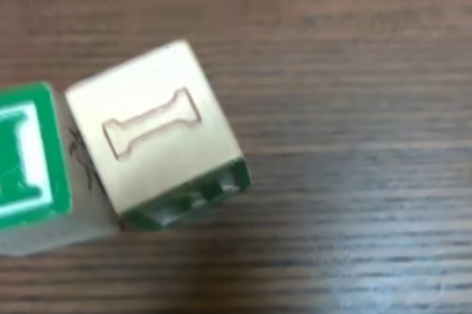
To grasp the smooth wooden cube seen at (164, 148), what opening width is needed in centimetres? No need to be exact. 3 cm
